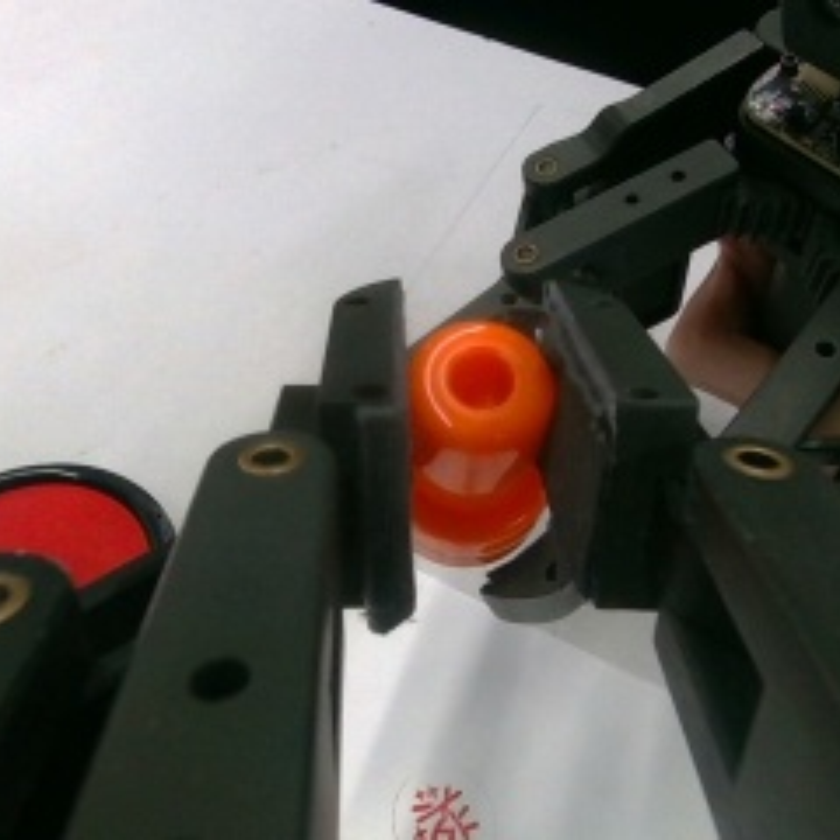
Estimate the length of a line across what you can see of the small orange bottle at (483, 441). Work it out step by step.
Real span: about 3.3 cm
Edge pixels: (483, 323), (483, 561)
Span in the image = 561 - 323 = 238 px
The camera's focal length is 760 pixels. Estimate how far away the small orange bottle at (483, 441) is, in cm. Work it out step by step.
Distance = focal length * real span / span in the image = 760 * 3.3 / 238 = 10.5 cm
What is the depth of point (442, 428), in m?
0.10
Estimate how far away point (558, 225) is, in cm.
15.5
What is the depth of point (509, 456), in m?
0.10
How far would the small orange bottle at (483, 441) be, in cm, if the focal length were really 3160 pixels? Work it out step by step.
Distance = focal length * real span / span in the image = 3160 * 3.3 / 238 = 43.8 cm
